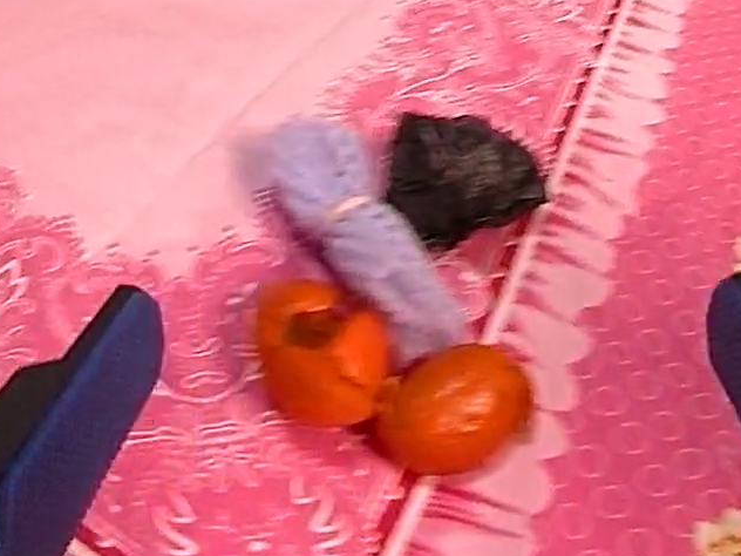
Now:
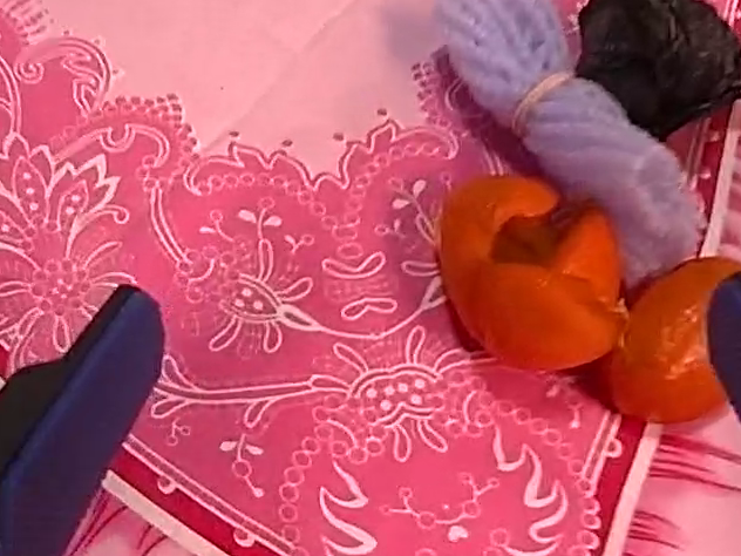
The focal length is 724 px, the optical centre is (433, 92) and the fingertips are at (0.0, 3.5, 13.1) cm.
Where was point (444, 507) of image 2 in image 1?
[249, 527]
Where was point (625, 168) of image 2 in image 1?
[385, 275]
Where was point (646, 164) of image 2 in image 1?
[389, 274]
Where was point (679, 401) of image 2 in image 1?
[442, 457]
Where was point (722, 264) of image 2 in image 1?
[498, 349]
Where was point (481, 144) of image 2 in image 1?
[302, 254]
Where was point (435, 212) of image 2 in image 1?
[257, 308]
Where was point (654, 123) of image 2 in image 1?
[448, 234]
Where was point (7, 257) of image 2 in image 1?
out of view
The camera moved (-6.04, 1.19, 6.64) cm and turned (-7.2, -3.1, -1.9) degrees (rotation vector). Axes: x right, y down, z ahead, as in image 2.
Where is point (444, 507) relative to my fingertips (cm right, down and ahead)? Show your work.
In image 1: (249, 527)
Lens distortion: too large to triangulate
Depth by eye ~ 17.3 cm
Right of the camera ~ 0.3 cm
Down from the camera ~ 11.3 cm
Offset = (right, down, depth) - fingertips = (0.3, 11.3, 17.3) - (0.0, 3.5, 13.1) = (0.3, 7.8, 4.2) cm
Between the fingers? no
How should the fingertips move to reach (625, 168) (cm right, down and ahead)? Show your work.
In image 1: (385, 275)
Lens distortion: small
Without the rotation = (385, 275) rotated by (7.2, 3.1, 1.9) degrees = (421, 179)
Shift in x = 421 - 625 = -204 px
Pixels from centre = 421 - 433 = -12 px
Depth = (focal length * move right - pixels from centre * move ahead) / shift = (724 * (-6.04) - (-12) * 6.64) / (-204) = (-4372.96 - (-79.68)) / (-204) = -4293.28 / (-204) = 21.0 cm
Right of the camera ~ 5.7 cm
Down from the camera ~ 2.3 cm
Offset = (right, down, depth) - fingertips = (5.7, 2.3, 21.0) - (0.0, 3.5, 13.1) = (5.7, -1.2, 7.9) cm
Between the fingers? no
